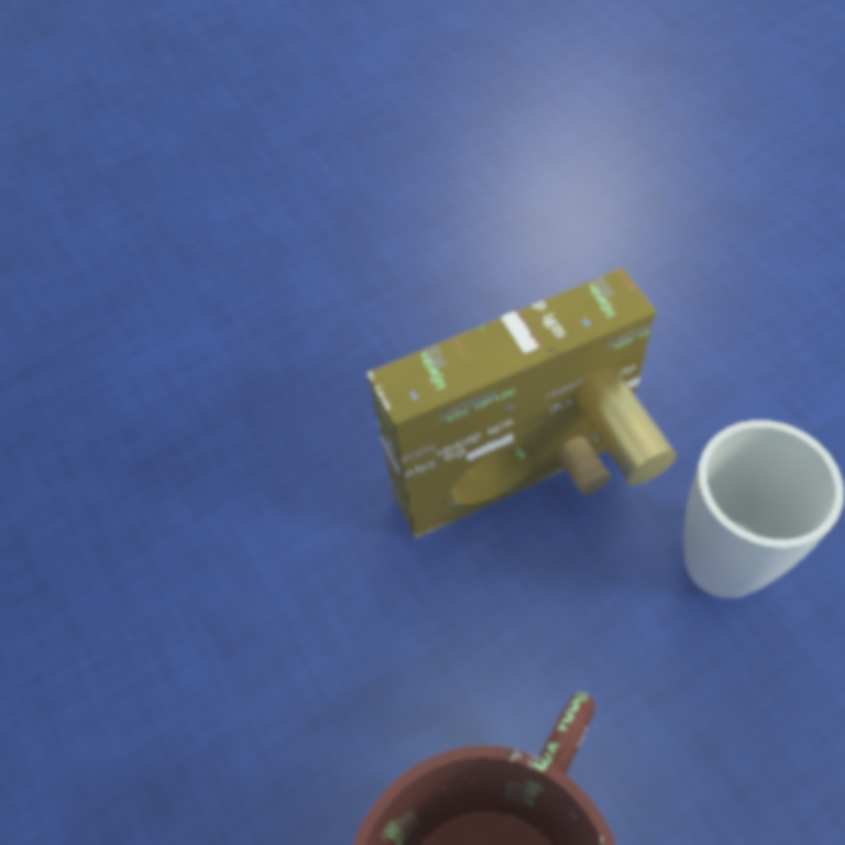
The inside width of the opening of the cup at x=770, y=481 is 51 mm.
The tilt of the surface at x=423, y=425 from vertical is 1 degree.
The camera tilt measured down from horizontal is 59 degrees.
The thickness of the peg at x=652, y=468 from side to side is 24 mm.
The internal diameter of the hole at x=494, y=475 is 44 mm.
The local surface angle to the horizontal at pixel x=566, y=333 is 0 degrees.
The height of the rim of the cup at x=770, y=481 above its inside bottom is 75 mm.
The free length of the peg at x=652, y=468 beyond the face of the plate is 46 mm.
